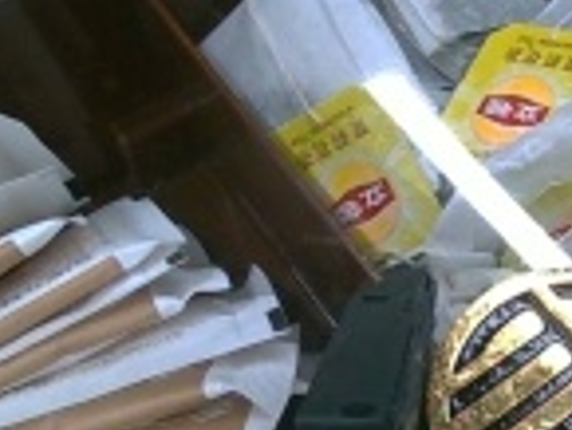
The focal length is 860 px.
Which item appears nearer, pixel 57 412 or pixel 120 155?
pixel 57 412

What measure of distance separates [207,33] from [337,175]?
0.044 metres

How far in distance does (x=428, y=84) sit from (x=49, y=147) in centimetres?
7.6

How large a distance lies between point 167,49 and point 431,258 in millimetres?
70

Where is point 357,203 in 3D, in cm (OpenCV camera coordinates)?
(1.4, -0.2, 16.4)

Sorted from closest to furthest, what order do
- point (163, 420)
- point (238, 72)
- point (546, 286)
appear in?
point (546, 286) < point (163, 420) < point (238, 72)

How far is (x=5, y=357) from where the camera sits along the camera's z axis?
15.1 cm

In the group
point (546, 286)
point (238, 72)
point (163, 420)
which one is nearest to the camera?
point (546, 286)

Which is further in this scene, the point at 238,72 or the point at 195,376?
the point at 238,72

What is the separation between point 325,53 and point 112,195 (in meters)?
0.062

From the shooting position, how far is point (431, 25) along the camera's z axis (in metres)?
0.169

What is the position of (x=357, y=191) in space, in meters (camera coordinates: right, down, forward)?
(0.014, -0.004, 0.163)

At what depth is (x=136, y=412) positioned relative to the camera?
5.25 inches

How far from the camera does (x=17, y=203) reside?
0.526 feet

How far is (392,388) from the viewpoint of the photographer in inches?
2.86

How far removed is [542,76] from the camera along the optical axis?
0.154m

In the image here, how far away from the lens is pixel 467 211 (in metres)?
0.134

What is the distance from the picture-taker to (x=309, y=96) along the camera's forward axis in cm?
16.8

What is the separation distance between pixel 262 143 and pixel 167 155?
2.24 inches

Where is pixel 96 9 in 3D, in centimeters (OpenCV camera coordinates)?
(-3.3, -3.7, 17.4)

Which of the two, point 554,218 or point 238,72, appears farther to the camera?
point 238,72

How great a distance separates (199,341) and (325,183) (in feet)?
0.135

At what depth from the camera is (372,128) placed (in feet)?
0.528
